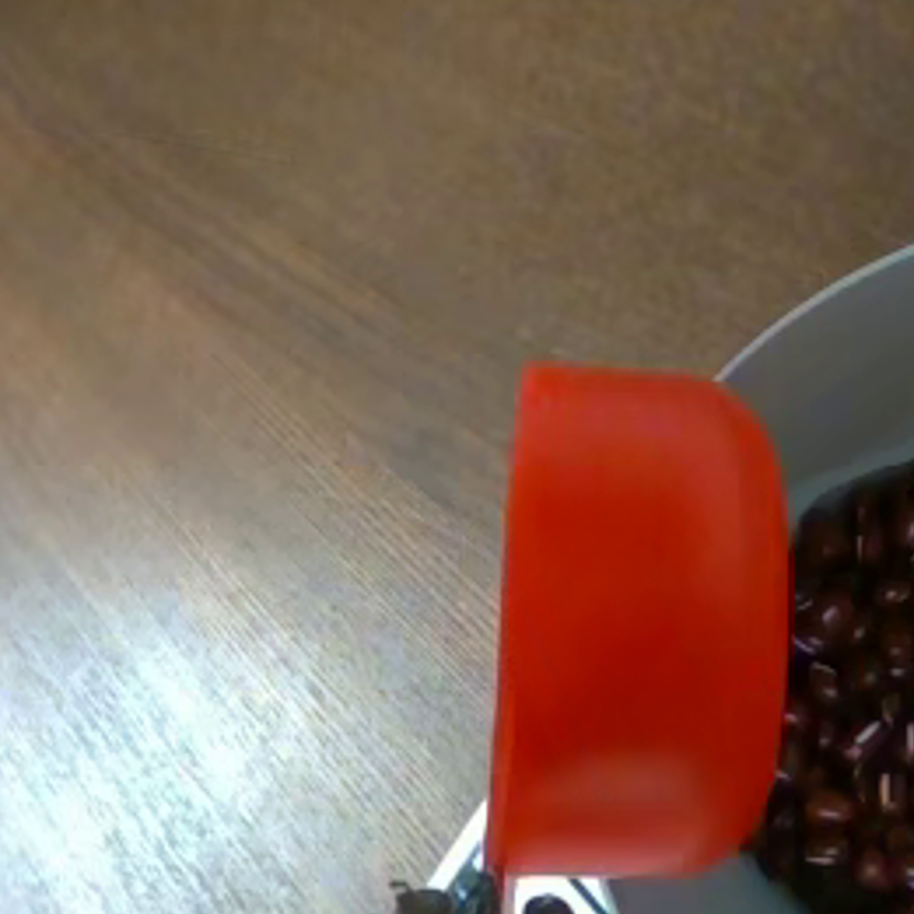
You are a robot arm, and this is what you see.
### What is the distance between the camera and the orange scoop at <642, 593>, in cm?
About 10.6 cm

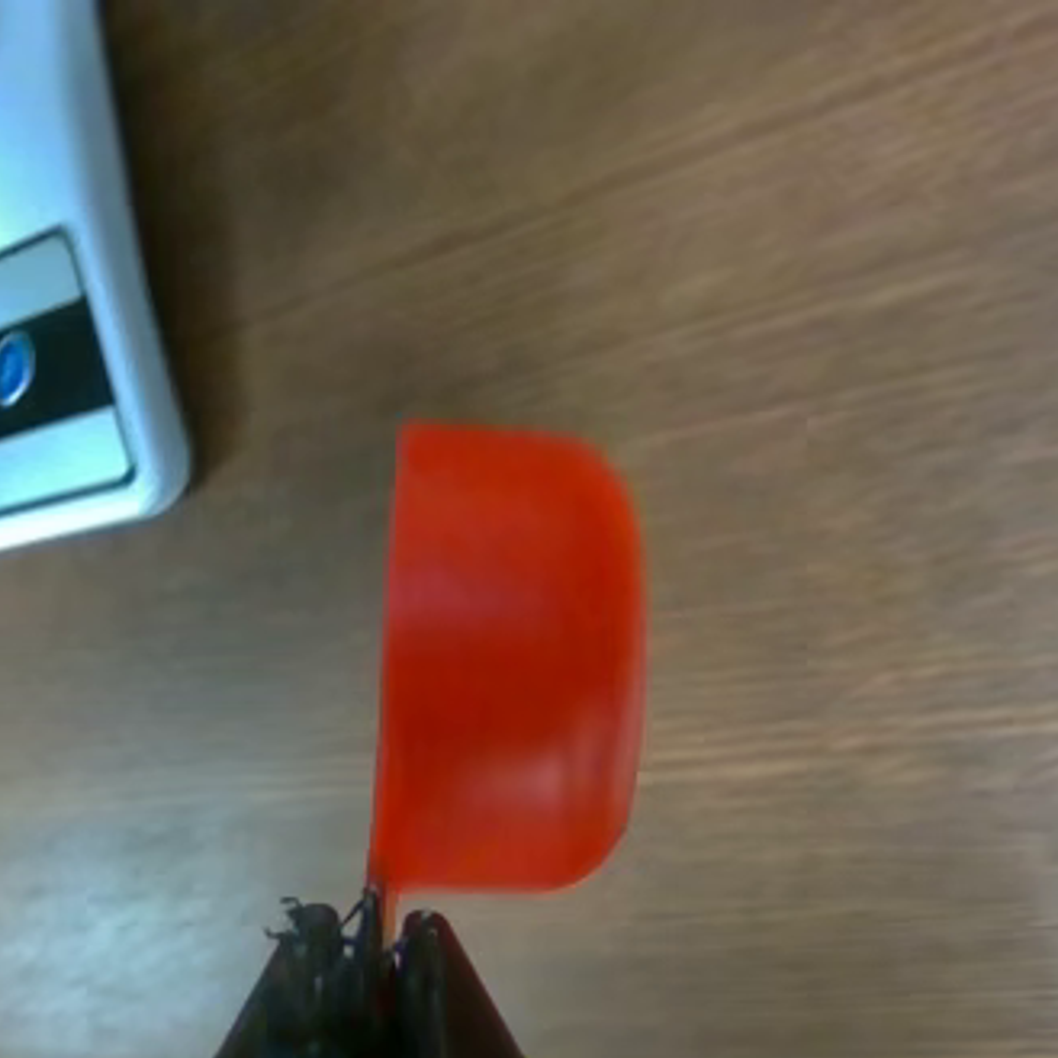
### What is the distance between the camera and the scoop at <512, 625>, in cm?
About 10.7 cm

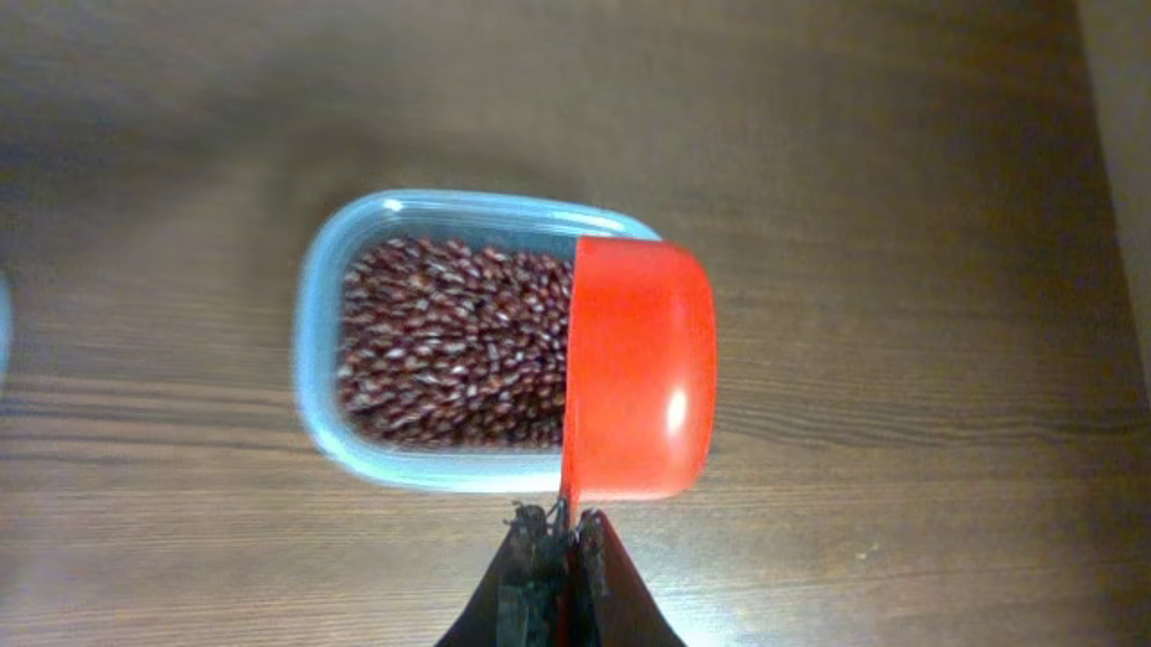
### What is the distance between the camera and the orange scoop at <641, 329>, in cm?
About 10.6 cm

